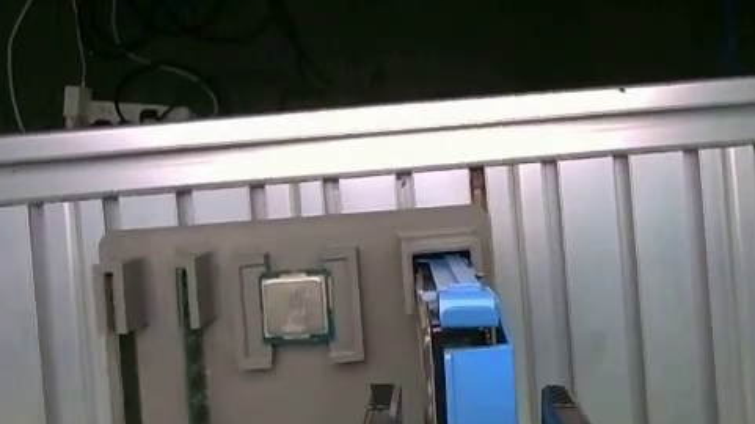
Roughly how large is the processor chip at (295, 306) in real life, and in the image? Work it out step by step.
Actual size ~ 3.6 cm
Endpoints: (294, 272), (297, 341)
Size in the image = sqrt((297 - 294)**2 + (341 - 272)**2) = 69 px
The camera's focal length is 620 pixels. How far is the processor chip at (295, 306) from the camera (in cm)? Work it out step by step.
Distance from the camera = focal length * actual size / size in the image = 620 * 3.6 / 69 = 32.3 cm
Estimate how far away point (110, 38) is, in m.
1.166
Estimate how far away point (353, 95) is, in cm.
117.1
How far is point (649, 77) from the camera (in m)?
1.193
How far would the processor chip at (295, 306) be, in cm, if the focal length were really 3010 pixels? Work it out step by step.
Distance from the camera = focal length * actual size / size in the image = 3010 * 3.6 / 69 = 157.0 cm
